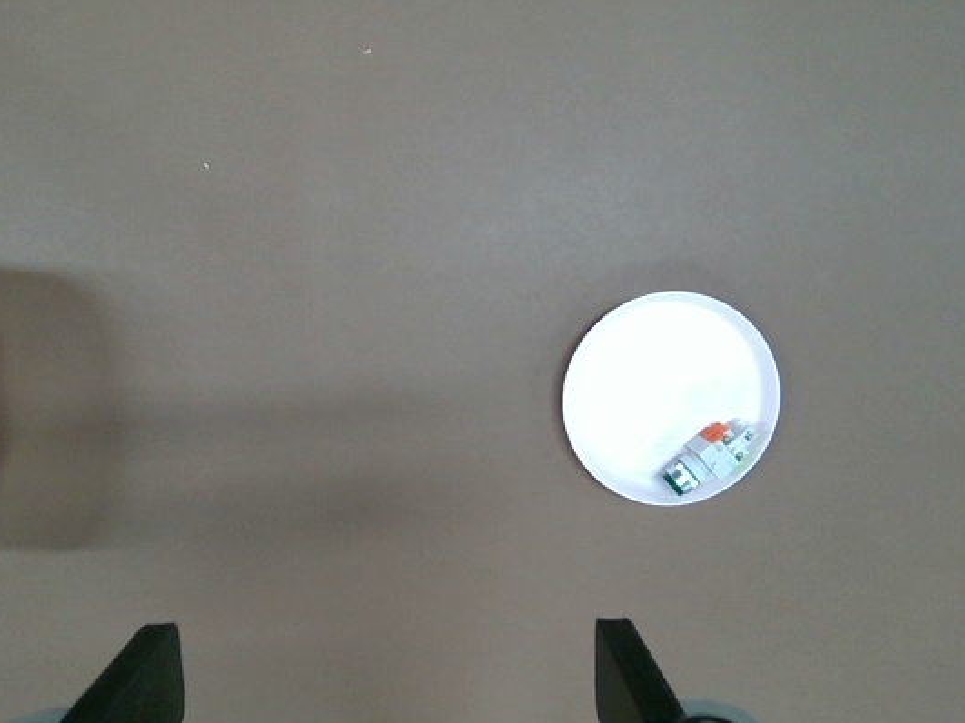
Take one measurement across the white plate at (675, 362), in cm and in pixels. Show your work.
True size ≈ 18.6 cm
Edge pixels: (594, 476), (748, 322)
Size in pixels = √((748 − 594)² + (476 − 322)²) = 218 px
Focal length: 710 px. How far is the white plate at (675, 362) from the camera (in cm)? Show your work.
Depth = focal length × true size ÷ size in pixels = 710 × 18.6 ÷ 218 = 60.6 cm
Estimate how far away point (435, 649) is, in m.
0.65
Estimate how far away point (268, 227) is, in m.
0.61
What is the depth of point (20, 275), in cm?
61.6
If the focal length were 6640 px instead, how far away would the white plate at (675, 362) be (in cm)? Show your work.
Depth = focal length × true size ÷ size in pixels = 6640 × 18.6 ÷ 218 = 566.5 cm
